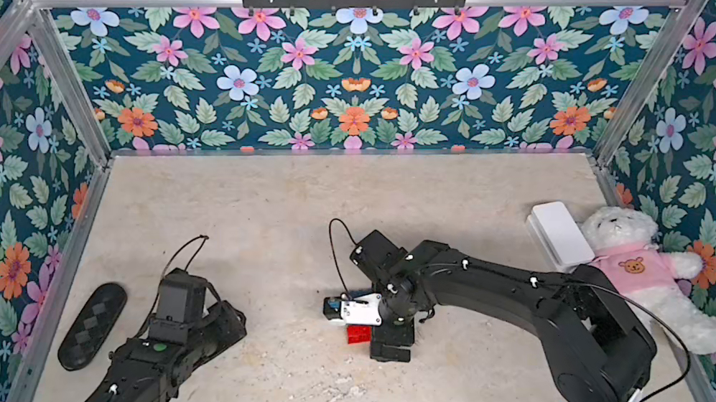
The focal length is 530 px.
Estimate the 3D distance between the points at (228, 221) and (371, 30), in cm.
48.6
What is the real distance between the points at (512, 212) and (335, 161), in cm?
40.5
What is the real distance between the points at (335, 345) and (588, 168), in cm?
73.0
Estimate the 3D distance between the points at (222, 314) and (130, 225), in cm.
42.1
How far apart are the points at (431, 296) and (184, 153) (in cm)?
79.3
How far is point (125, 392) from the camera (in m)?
0.56
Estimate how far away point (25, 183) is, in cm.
99.2
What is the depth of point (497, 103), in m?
1.16
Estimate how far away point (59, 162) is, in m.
1.10
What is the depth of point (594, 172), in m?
1.21
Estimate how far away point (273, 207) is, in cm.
112.9
